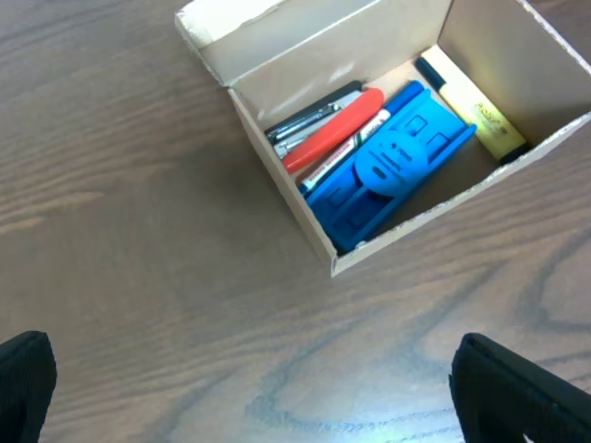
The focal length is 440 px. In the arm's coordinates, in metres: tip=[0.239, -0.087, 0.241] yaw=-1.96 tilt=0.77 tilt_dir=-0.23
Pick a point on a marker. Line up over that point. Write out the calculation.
Marker: at (412, 90)
Spot straight below the gripper: (298, 344)
Gap right in the picture ≈ 0.102 m
Gap up in the picture ≈ 0.203 m
Picture right, in the arm's axes = (cos(yaw), sin(yaw)) = (cos(-1.96), sin(-1.96)) = (-0.379, -0.925)
Picture up, in the arm's axes = (-sin(yaw), cos(yaw)) = (0.925, -0.379)
Move = gap right * picture right + gap up * picture up = 0.102 * (-0.379, -0.925) + 0.203 * (0.925, -0.379) = (0.149, -0.171) m
Goal = tip + move = (0.239, -0.087) + (0.149, -0.171) = (0.388, -0.258) m
Distance to move = sqrt(0.149^2 + (-0.171)^2) = 0.227 m
Lined up before the move (within 0.02 m)? 0.227 >= 0.02, so no
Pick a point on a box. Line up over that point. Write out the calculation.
Box: at (306, 27)
Spot straight below the gripper: (298, 344)
Gap right in the picture ≈ 0.016 m
Gap up in the picture ≈ 0.201 m
Picture right, in the arm's axes = (cos(yaw), sin(yaw)) = (cos(-1.96), sin(-1.96)) = (-0.379, -0.925)
Picture up, in the arm's axes = (-sin(yaw), cos(yaw)) = (0.925, -0.379)
Move = gap right * picture right + gap up * picture up = 0.016 * (-0.379, -0.925) + 0.201 * (0.925, -0.379) = (0.180, -0.091) m
Goal = tip + move = (0.239, -0.087) + (0.180, -0.091) = (0.419, -0.178) m
Distance to move = sqrt(0.180^2 + (-0.091)^2) = 0.202 m
Lined up before the move (within 0.02 m)? 0.202 >= 0.02, so no
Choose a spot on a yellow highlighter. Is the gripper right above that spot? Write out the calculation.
Yellow highlighter: at (499, 135)
Spot straight below the gripper: (298, 344)
Gap right in the picture ≈ 0.163 m
Gap up in the picture ≈ 0.158 m
Picture right, in the arm's axes = (cos(yaw), sin(yaw)) = (cos(-1.96), sin(-1.96)) = (-0.379, -0.925)
Picture up, in the arm's axes = (-sin(yaw), cos(yaw)) = (0.925, -0.379)
Move = gap right * picture right + gap up * picture up = 0.163 * (-0.379, -0.925) + 0.158 * (0.925, -0.379) = (0.084, -0.211) m
Goal = tip + move = (0.239, -0.087) + (0.084, -0.211) = (0.323, -0.298) m
Distance to move = sqrt(0.084^2 + (-0.211)^2) = 0.227 m
Lined up (within 0.02 m)? 0.227 >= 0.02, so no
